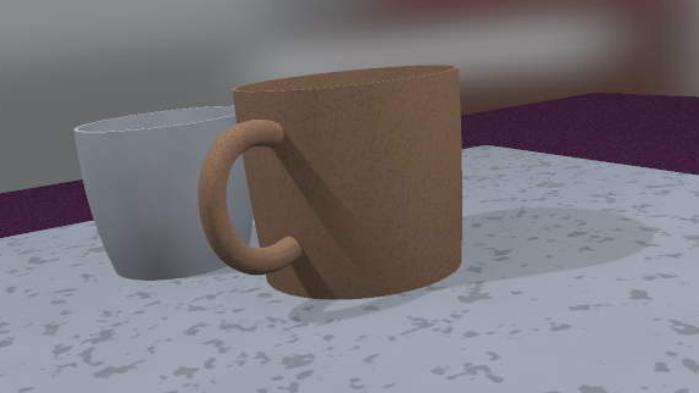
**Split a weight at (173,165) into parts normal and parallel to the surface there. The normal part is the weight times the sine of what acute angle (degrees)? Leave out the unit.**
2

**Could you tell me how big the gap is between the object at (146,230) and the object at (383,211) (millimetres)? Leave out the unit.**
7

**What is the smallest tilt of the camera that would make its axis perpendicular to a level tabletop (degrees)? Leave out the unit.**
78

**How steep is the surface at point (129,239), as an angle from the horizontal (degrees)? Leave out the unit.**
79

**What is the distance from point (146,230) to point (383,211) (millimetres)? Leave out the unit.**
113

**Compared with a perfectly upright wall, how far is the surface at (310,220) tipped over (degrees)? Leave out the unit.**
4

